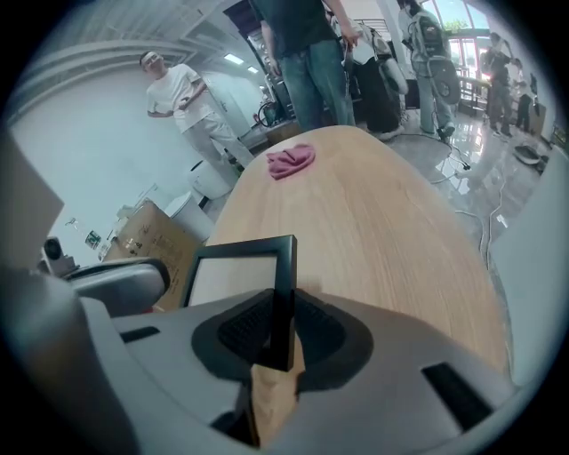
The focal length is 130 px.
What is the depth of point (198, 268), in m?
0.14
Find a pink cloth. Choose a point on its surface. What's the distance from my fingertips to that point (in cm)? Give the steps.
Where the fingertips would meet: at (276, 289), depth ≈ 10.7 cm
Pink cloth: at (291, 162), depth ≈ 35.3 cm
Ahead = object depth − fingertip depth = 35.3 − 10.7 = 24.6 cm
Right of the fingertips ≈ 2.5 cm
Down from the fingertips ≈ -23.1 cm
Distance = √(ahead² + right² + down²) = √(24.6² + 2.5² + (-23.1)²) = 33.8 cm
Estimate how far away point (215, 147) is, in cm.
118.4
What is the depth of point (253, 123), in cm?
378.9
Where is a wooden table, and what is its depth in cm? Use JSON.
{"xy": [381, 222], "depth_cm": 16.3}
